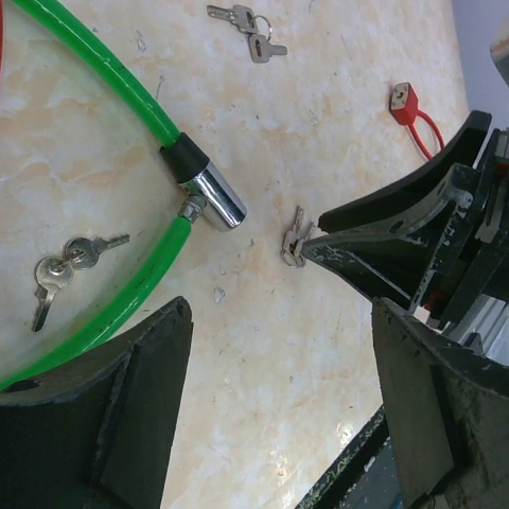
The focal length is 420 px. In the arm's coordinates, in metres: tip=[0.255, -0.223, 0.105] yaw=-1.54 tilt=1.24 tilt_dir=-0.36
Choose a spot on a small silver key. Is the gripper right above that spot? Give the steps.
Small silver key: at (261, 50)
Going straight down, the gripper lands at: (148, 316)
Gap right in the picture ≈ 0.068 m
Gap up in the picture ≈ 0.187 m
Picture right, in the arm's axes = (cos(yaw), sin(yaw)) = (cos(-1.54), sin(-1.54)) = (0.031, -1.000)
Picture up, in the arm's axes = (-sin(yaw), cos(yaw)) = (1.000, 0.031)
Move = gap right × picture right + gap up × picture up = 0.068 × (0.031, -1.000) + 0.187 × (1.000, 0.031) = (0.189, -0.062) m
New position = tip + move = (0.255, -0.223) + (0.189, -0.062) = (0.444, -0.285) m
Length of the move = √(0.189² + (-0.062)²) = 0.199 m
Lined up (within 0.02 m)? 0.199 ≥ 0.02, so no
